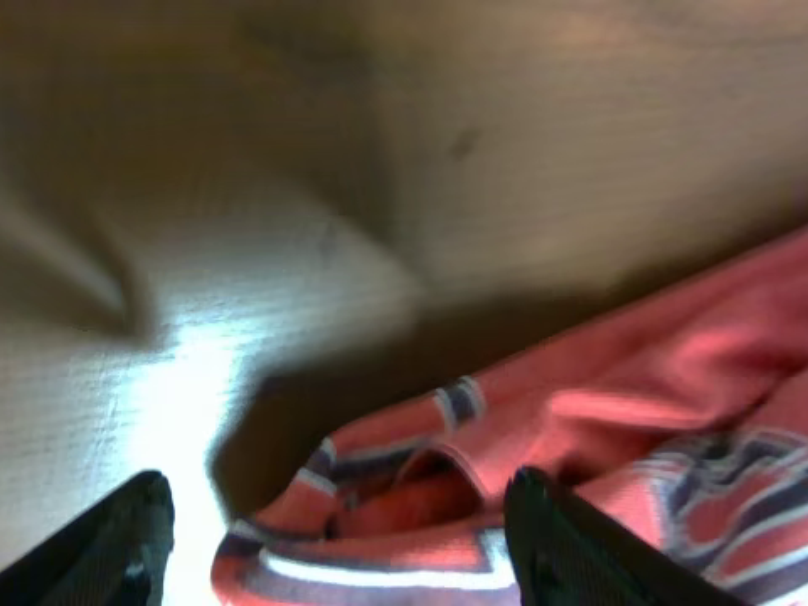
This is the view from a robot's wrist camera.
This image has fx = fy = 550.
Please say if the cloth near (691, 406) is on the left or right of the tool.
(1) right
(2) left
(1)
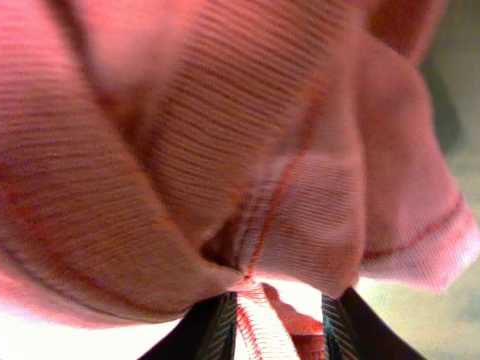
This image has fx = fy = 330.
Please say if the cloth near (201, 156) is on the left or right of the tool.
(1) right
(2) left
(2)
